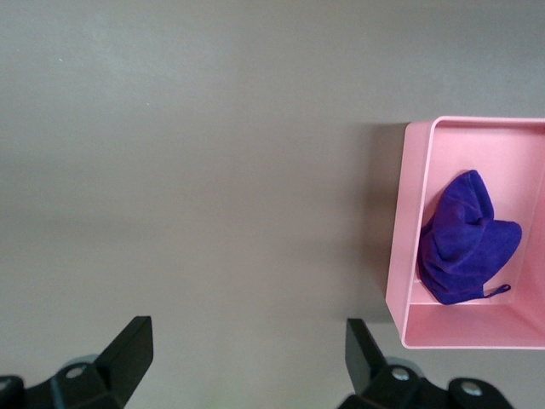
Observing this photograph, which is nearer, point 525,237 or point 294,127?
point 294,127

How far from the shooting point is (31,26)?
43.9 centimetres

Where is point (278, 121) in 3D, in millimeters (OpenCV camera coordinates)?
(6, -122, 477)

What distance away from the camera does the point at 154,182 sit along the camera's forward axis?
499 millimetres

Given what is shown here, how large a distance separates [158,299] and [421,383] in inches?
20.56

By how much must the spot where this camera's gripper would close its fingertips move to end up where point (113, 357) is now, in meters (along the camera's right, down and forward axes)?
(-0.046, -0.006, -0.048)

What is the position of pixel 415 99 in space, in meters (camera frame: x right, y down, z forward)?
(0.203, -0.154, 0.472)

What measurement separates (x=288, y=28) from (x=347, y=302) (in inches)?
17.16

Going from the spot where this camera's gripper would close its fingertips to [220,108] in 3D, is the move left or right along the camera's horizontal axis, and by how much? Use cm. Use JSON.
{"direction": "left", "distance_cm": 6.6}

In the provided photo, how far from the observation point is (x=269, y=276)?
545 mm

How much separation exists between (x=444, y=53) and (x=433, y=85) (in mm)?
44

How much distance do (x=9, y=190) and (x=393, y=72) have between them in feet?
1.962

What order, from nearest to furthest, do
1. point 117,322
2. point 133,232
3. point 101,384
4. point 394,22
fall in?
point 101,384 → point 394,22 → point 133,232 → point 117,322

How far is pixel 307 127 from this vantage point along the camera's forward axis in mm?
481

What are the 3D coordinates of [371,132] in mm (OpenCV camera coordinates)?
(143, -108, 484)

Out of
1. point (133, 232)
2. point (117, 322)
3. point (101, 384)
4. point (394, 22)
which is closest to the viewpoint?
point (101, 384)

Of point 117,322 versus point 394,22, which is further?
point 117,322

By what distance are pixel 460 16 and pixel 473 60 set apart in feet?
0.204

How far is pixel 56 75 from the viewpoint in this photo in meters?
0.456

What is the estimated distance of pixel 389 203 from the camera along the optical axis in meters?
0.515

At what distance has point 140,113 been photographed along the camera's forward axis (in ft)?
1.546

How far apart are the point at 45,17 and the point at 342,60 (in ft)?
1.326

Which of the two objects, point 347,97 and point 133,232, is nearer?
point 347,97

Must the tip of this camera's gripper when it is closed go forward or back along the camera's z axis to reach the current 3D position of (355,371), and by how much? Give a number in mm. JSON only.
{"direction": "back", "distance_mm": 33}

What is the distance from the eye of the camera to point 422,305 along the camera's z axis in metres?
0.560

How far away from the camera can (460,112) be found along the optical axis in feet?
1.571

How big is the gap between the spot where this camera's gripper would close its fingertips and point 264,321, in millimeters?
428
